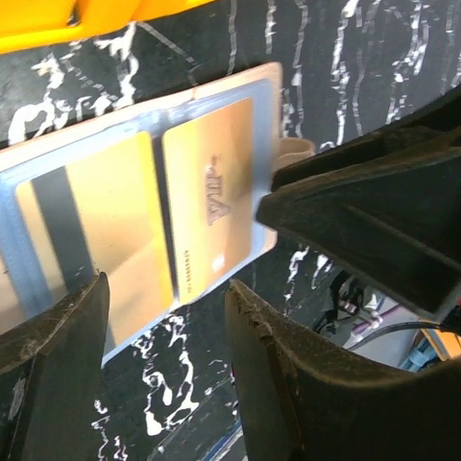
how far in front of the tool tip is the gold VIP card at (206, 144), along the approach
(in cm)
About 6.1 centimetres.
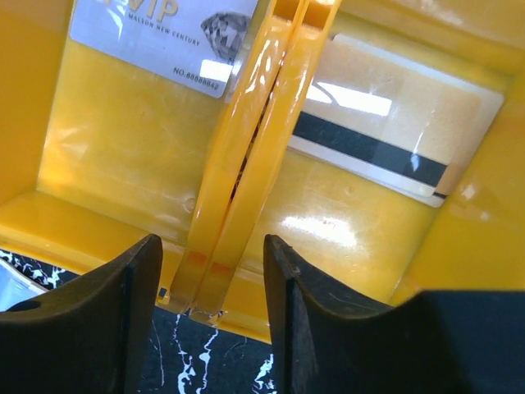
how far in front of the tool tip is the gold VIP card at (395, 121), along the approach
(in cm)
About 6.4 centimetres.
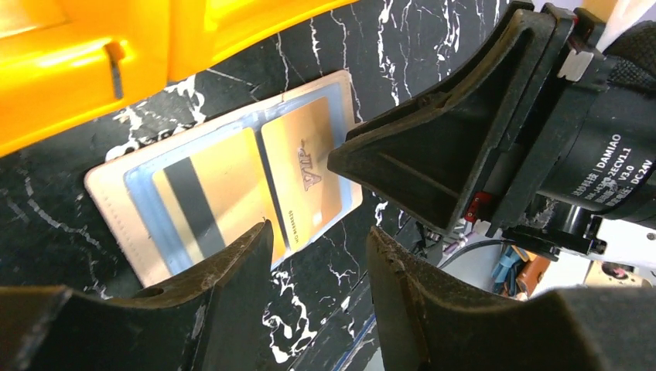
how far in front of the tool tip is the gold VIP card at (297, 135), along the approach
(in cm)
About 6.7 centimetres.
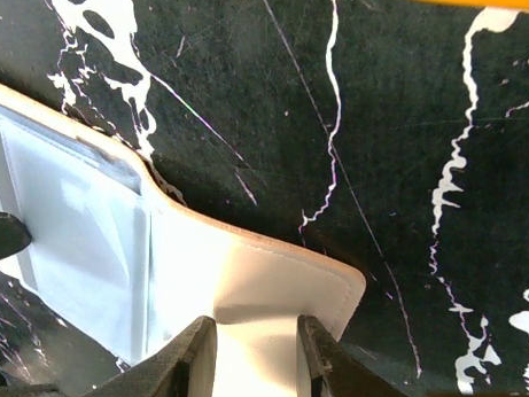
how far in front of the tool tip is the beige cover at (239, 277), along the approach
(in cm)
About 0.9 centimetres.
